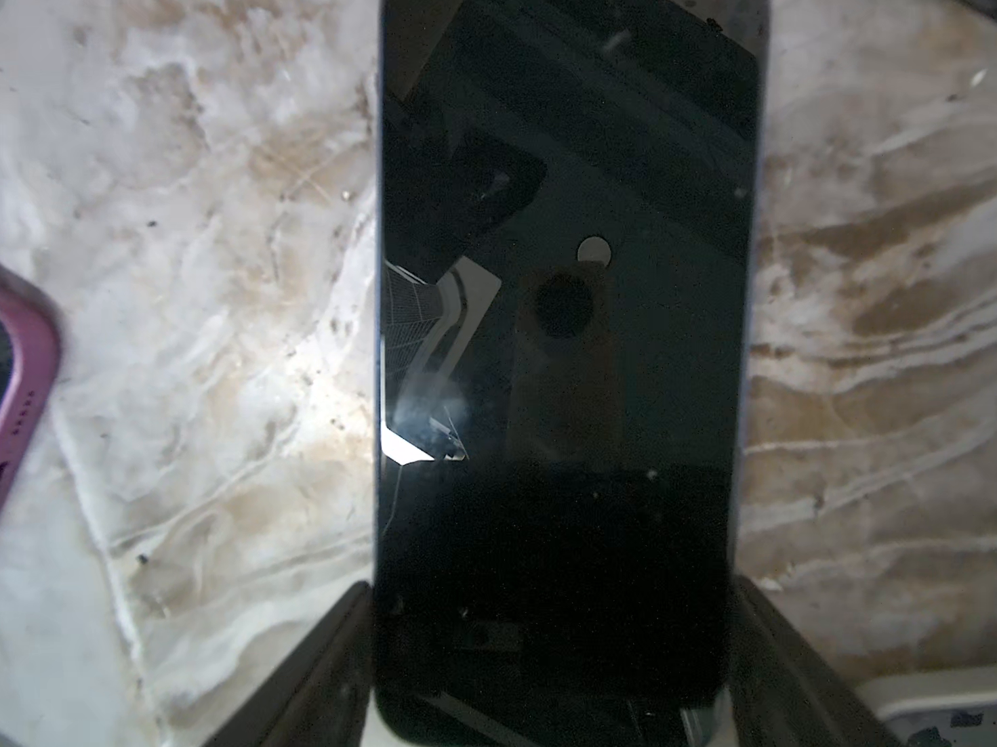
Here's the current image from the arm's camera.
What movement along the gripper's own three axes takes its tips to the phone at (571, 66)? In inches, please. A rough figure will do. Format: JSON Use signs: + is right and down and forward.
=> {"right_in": 0, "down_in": -4, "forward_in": 1}
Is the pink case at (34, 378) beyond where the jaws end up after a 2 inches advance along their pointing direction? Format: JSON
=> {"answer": false}
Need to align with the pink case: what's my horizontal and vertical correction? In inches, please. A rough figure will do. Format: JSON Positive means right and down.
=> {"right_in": -4, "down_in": -1}
